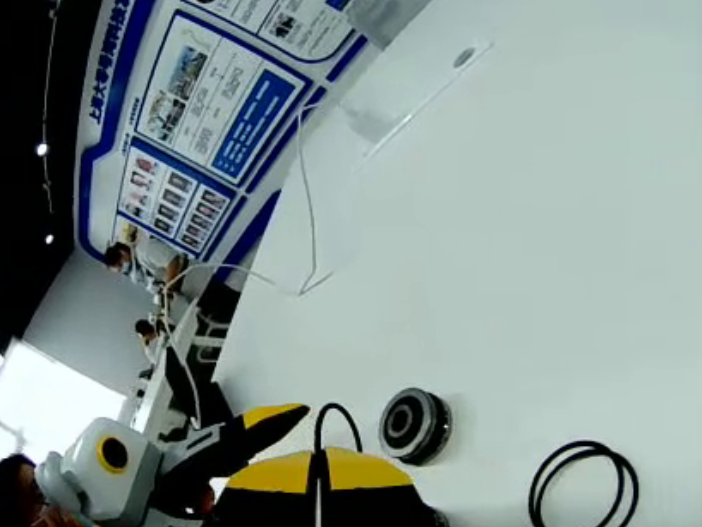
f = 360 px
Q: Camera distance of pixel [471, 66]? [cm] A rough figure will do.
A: 39 cm from the camera.
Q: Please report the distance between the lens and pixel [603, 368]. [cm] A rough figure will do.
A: I'd say 13 cm.
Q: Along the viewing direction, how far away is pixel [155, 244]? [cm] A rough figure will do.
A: Close to 359 cm.
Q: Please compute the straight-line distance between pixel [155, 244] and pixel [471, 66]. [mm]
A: 3941 mm
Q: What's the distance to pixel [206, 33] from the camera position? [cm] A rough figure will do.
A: Pixel [206, 33] sits about 185 cm away.
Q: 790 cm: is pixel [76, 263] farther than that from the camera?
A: no
